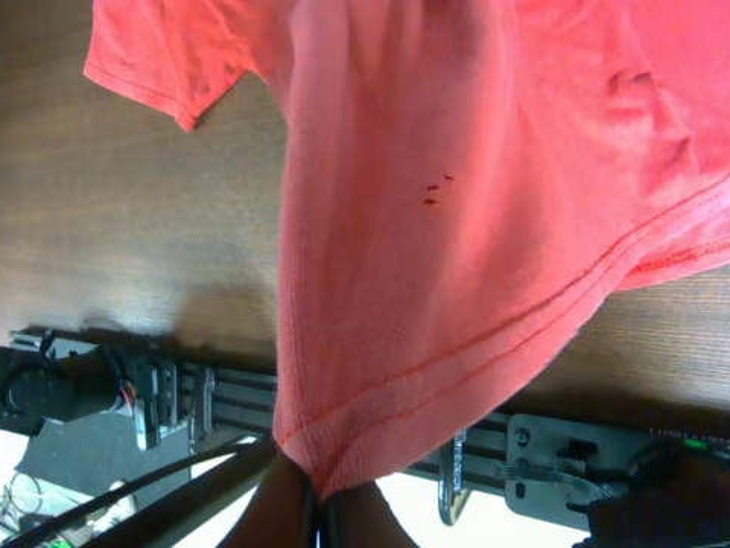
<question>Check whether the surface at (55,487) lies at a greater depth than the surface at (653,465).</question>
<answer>Yes</answer>
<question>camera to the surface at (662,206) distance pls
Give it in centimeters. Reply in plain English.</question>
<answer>The surface at (662,206) sits about 30.6cm away.</answer>
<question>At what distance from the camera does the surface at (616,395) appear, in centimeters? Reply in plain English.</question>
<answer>33.5cm, roughly.</answer>
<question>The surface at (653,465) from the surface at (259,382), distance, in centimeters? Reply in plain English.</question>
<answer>Around 29.1cm, point to point.</answer>
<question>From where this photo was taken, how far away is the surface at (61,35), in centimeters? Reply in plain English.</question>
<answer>It's roughly 54.5cm from the lens.</answer>
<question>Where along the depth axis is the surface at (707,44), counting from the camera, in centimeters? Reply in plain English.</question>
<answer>29.6cm from the camera.</answer>
